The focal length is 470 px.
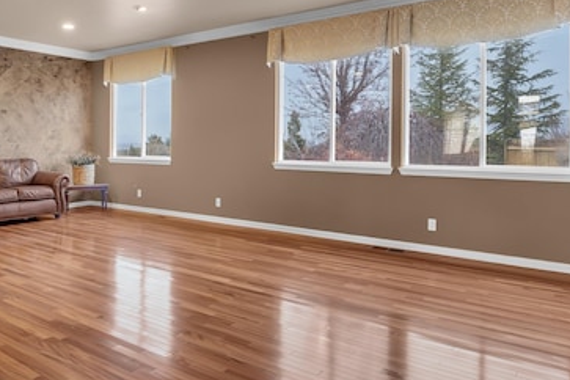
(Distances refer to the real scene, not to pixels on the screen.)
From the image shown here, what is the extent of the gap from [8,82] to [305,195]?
4996 millimetres

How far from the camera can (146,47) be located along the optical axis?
24.3ft

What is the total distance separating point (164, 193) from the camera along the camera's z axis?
7.44m

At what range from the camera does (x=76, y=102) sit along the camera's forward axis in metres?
7.97

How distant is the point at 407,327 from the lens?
331cm

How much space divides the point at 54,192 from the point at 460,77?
223 inches

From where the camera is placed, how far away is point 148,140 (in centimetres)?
774

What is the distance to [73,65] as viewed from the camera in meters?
7.84

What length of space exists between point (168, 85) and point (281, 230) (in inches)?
120

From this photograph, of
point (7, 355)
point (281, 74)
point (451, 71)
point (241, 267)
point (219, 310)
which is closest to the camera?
point (7, 355)

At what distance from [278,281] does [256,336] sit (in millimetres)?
1198

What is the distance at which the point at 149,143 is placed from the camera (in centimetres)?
772

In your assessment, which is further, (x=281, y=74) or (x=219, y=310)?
(x=281, y=74)

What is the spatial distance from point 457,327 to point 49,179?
233 inches

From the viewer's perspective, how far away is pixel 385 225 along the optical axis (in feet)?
18.8

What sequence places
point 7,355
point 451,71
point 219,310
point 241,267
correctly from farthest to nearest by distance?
point 451,71, point 241,267, point 219,310, point 7,355

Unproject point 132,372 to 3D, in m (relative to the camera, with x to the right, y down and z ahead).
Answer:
(-0.79, 0.93, 2.38)

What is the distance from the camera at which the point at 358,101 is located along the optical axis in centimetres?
592

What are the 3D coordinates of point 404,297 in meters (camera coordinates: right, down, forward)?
(0.88, 0.81, 3.94)

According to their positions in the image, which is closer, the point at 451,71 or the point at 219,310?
the point at 219,310

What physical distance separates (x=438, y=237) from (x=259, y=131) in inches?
101

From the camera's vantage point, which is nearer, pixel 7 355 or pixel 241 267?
pixel 7 355

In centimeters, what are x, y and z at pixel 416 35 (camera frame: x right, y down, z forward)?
(139, -170, 533)
